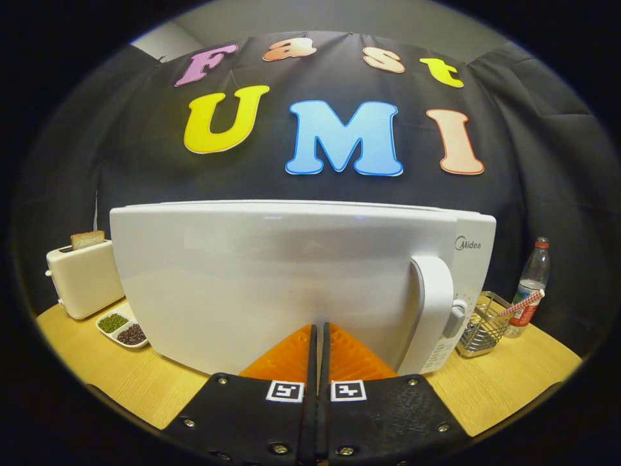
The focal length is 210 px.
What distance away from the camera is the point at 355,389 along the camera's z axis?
59mm

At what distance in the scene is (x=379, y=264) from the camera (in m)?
0.130

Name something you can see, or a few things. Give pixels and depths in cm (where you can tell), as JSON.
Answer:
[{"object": "small white divided dish", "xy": [122, 329]}, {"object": "white upright bar", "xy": [434, 311]}, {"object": "white toaster", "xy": [83, 278]}, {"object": "white microwave", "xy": [293, 285], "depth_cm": 13.6}, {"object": "wire basket", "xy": [482, 330]}, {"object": "wooden desk", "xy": [119, 381]}]

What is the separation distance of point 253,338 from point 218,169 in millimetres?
581

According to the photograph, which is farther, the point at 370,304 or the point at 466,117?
the point at 466,117

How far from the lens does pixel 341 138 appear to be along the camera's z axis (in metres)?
0.558

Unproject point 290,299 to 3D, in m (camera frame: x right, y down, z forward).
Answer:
(-0.014, 0.052, 0.138)

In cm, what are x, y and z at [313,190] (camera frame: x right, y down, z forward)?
(0.7, -13.3, 57.0)

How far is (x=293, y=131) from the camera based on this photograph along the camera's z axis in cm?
56.6

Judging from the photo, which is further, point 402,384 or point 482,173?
point 482,173

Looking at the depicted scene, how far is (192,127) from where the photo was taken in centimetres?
56.4

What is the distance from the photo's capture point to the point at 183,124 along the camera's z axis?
1.836 feet

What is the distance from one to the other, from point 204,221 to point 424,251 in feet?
0.499

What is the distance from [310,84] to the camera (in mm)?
557

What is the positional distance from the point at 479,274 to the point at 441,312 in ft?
0.263

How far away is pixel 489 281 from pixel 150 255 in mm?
808

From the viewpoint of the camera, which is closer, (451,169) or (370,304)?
(370,304)

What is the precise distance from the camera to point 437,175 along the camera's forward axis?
523mm
